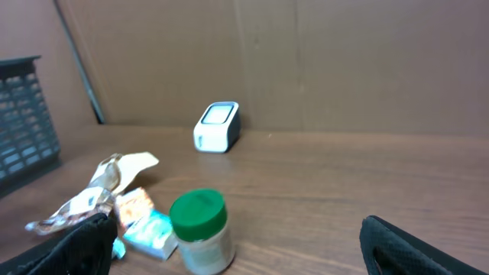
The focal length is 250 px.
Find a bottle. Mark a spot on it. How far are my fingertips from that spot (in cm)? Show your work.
Where the fingertips would meet: pixel (241, 227), depth ≈ 9.5 cm
Bottle: pixel (197, 210), depth ≈ 28.2 cm
Forward = object depth - fingertip depth = 28.2 - 9.5 = 18.7 cm
Right of the fingertips ≈ -5.1 cm
Down from the fingertips ≈ 4.9 cm
Distance = √(forward² + right² + down²) = √(18.7² + (-5.1)² + 4.9²) = 20.0 cm
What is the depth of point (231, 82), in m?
0.679
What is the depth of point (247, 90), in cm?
67.0
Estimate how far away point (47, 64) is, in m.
0.880
